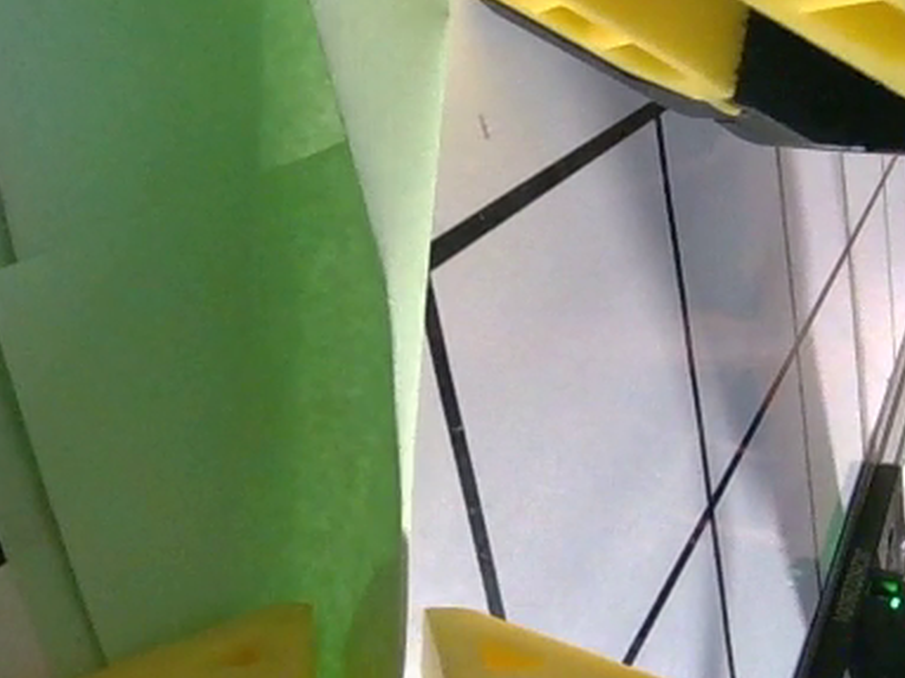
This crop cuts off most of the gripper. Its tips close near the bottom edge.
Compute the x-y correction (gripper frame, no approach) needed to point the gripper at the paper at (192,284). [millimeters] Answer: 17 left, then 35 up
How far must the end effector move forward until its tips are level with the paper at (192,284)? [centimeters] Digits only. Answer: 1.2
